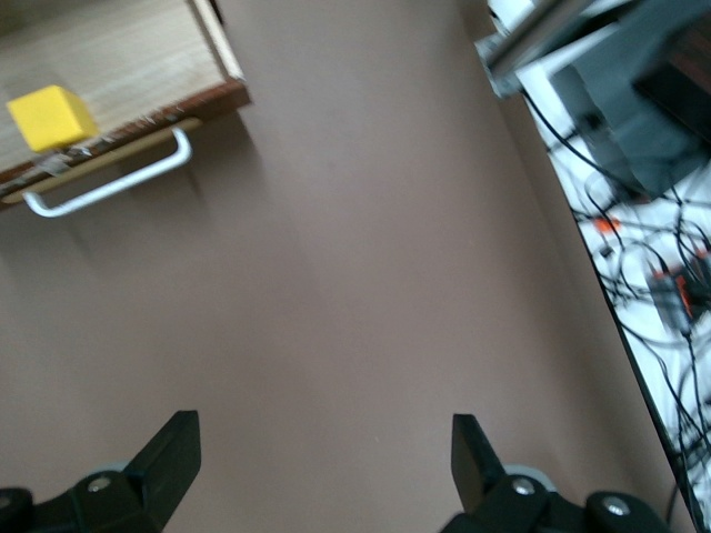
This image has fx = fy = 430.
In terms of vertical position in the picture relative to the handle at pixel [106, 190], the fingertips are further down.
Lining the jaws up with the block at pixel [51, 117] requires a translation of 27.4 cm left and 17.3 cm up.
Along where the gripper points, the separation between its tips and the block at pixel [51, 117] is 25.9 cm.
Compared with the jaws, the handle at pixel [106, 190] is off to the left.
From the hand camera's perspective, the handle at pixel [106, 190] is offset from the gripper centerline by 10.7 cm up.
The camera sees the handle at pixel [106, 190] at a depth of 43.2 cm.
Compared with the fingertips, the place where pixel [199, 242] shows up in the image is higher.
